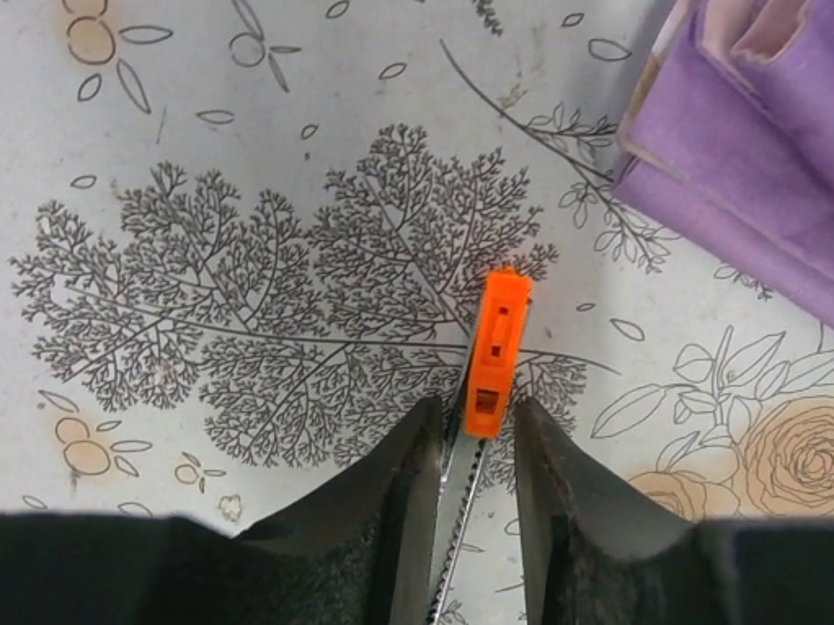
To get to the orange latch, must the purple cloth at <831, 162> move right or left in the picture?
left
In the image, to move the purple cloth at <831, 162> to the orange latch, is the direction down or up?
down
